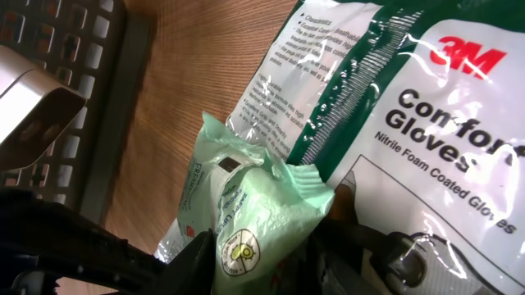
lateral and vertical end effector move to the long green packet near (x=256, y=197):
Left by 0.1 centimetres and up by 2.1 centimetres
